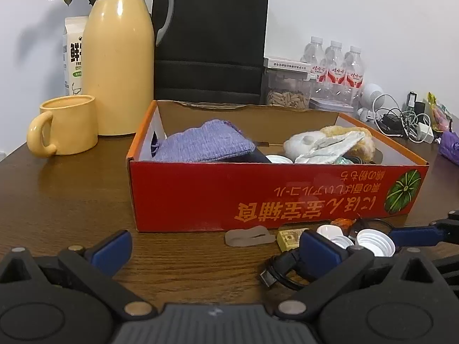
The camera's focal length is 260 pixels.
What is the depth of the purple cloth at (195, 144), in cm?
26.9
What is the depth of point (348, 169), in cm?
21.8
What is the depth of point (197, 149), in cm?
24.7
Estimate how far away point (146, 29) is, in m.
0.407
